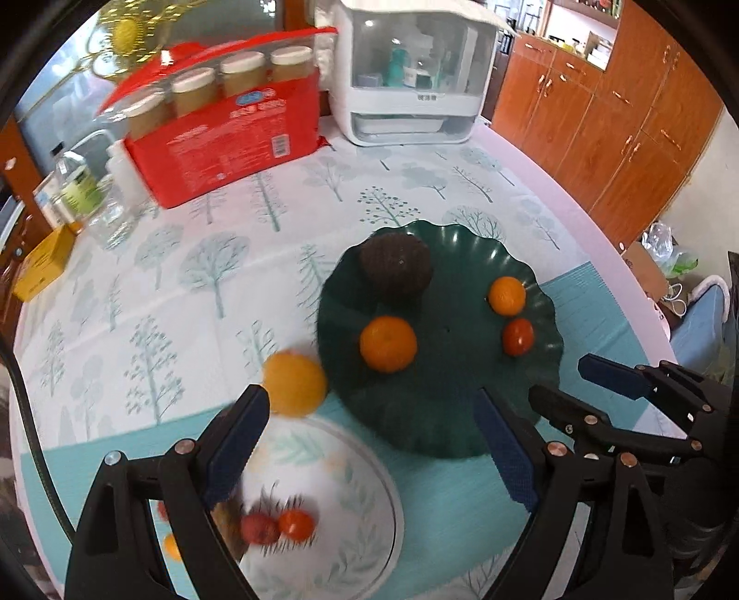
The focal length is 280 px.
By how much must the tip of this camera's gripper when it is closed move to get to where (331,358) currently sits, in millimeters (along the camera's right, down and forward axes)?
(-29, 2, 96)

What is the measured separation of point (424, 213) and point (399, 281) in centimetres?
15.5

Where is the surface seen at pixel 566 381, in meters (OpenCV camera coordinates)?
(0.214, 0.074, 0.247)

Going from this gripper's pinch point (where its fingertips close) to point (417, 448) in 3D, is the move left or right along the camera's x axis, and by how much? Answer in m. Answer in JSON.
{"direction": "right", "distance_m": 0.037}

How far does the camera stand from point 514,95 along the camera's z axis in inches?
53.61

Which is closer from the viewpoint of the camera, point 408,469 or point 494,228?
point 408,469

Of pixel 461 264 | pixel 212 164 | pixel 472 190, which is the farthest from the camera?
pixel 472 190

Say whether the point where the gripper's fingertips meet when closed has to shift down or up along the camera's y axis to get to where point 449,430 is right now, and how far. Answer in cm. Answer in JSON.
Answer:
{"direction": "down", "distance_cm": 6.2}

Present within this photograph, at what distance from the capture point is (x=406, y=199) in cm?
35.8

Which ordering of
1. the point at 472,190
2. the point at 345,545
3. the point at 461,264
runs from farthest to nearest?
the point at 472,190 → the point at 461,264 → the point at 345,545

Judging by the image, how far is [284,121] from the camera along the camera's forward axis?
1.054ft

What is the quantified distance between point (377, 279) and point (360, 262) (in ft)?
0.10

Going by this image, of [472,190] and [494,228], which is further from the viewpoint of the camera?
[472,190]

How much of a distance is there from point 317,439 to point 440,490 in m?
0.11

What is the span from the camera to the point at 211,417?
218 millimetres

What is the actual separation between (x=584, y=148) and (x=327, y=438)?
1.95m

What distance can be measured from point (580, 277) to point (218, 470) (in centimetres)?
43.7

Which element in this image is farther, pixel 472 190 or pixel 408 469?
pixel 472 190

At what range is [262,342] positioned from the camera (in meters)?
0.26

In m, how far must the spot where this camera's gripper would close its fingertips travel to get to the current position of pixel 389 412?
0.10

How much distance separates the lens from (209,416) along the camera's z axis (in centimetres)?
21.8

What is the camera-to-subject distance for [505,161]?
0.44 meters

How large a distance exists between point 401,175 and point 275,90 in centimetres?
22.2

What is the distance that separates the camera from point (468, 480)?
0.20m

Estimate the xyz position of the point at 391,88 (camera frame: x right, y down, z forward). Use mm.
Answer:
(34, -328, 320)

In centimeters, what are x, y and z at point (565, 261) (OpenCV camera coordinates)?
(27.9, -7.3, 32.8)

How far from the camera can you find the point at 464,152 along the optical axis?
43.9 centimetres
